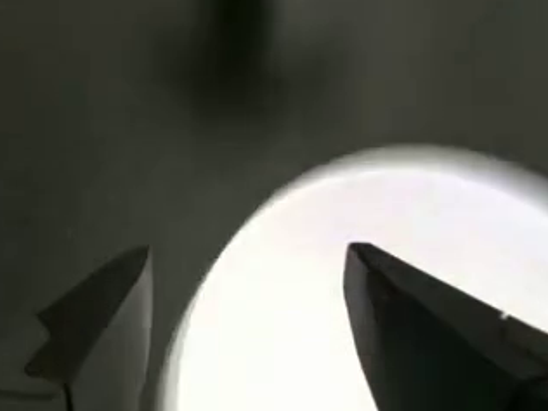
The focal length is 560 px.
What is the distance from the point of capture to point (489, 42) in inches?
15.20

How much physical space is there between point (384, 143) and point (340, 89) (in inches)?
1.69

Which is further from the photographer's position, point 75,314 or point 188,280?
point 188,280

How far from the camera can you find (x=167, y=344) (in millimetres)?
273

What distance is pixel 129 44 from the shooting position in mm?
339

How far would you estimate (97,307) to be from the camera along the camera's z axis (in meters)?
0.07

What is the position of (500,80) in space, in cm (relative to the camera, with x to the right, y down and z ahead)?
(14.1, -8.0, 37.4)

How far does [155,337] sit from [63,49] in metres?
0.18

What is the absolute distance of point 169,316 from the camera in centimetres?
27.9

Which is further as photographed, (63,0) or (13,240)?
(63,0)

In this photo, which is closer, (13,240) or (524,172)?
(13,240)

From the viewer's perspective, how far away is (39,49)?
326mm

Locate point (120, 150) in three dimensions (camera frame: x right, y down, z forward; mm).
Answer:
(-88, -31, 310)

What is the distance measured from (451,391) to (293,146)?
0.26 m

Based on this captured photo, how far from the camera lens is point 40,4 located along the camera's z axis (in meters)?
0.34

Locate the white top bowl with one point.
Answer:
[304, 316]

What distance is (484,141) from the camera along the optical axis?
0.35 meters
